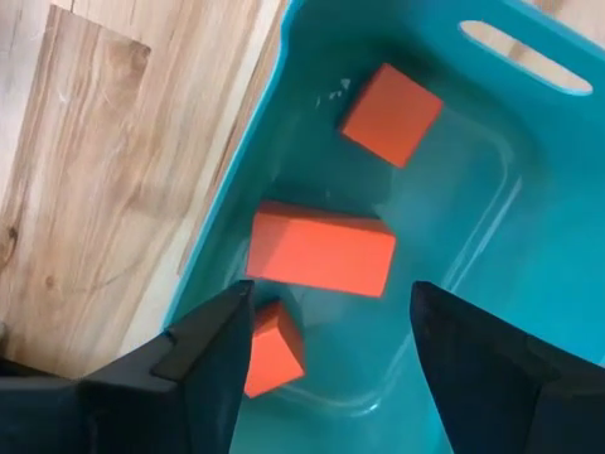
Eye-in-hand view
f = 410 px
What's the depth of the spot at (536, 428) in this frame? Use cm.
roughly 6.1 cm
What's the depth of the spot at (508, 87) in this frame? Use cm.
roughly 15.3 cm
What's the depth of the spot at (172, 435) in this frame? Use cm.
roughly 5.1 cm
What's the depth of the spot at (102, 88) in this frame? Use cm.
roughly 18.6 cm
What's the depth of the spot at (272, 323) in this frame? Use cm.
roughly 19.5 cm
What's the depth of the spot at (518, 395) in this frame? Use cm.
roughly 6.5 cm
